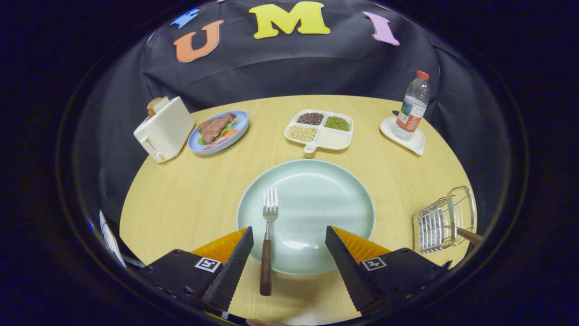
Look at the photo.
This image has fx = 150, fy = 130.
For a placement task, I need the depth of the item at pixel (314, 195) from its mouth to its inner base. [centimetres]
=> 2.1 cm
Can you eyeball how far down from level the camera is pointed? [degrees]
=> 49 degrees
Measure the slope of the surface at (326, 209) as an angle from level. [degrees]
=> 3 degrees
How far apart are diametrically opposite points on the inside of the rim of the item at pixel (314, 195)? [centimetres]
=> 18.9 cm
